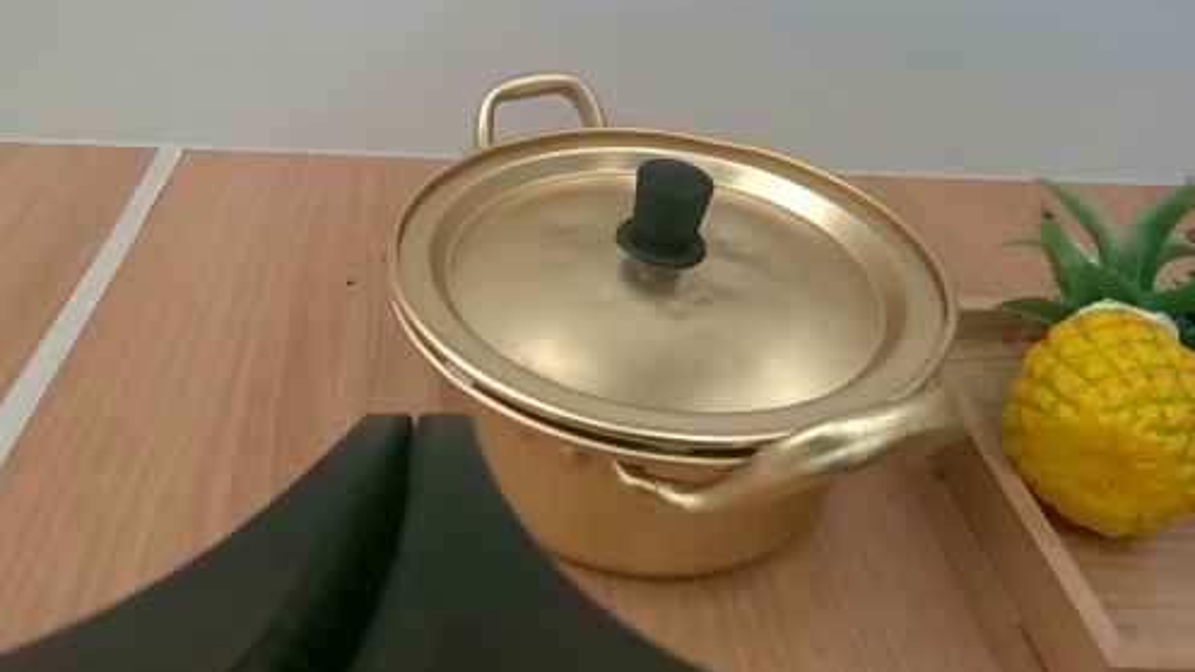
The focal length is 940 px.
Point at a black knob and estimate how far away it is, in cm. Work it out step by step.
Pixel: (663, 213)
Opposite edges: (656, 268), (675, 159)
Apparent size = sqrt((675 - 656)^2 + (268 - 159)^2) = 111 px
Real size: about 3.4 cm
Distance = focal length * real size / apparent size = 940 * 3.4 / 111 = 28.8 cm
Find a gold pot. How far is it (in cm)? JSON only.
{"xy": [683, 372], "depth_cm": 24.5}
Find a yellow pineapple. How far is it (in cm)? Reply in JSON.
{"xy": [1116, 413], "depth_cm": 25.8}
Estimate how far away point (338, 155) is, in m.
0.492
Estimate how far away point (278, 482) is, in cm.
29.7
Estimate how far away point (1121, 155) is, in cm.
50.8
